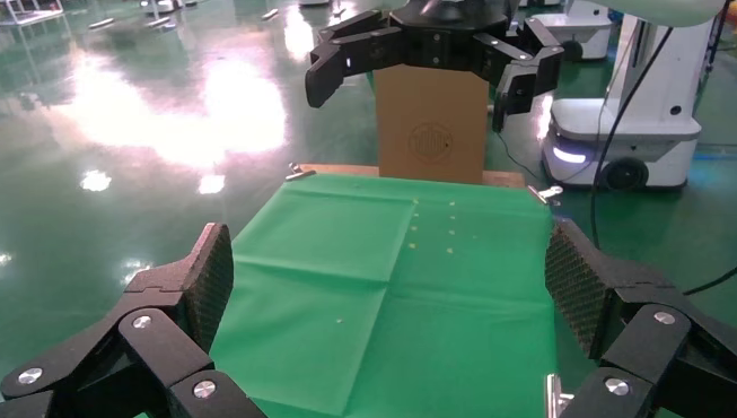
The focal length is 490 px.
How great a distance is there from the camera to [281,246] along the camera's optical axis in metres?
0.957

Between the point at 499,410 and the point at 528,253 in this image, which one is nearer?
the point at 499,410

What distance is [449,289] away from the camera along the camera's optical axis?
847 millimetres

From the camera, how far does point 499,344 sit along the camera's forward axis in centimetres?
74.7

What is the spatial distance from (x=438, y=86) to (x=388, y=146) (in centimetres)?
32.1

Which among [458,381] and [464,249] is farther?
[464,249]

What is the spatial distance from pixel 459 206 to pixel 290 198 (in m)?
0.376

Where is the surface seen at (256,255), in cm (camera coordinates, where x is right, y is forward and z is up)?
(-21.5, 93.7, -9.0)

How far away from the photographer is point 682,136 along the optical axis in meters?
2.303

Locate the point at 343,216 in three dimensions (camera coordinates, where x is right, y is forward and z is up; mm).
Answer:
(-53, 1044, -16)

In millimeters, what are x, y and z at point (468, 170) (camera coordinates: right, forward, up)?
(418, 2068, 163)

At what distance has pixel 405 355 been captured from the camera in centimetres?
72.7

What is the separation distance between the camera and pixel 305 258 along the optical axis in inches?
36.57

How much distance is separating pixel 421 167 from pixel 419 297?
4.264 feet

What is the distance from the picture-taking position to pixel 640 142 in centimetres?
236.5

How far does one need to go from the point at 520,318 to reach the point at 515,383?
133 mm

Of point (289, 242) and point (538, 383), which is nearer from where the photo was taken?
point (538, 383)

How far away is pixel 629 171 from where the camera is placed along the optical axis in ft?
8.011

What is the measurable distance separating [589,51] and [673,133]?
2.599 meters

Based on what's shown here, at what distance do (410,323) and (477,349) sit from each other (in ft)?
0.366

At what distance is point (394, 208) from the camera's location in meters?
1.062
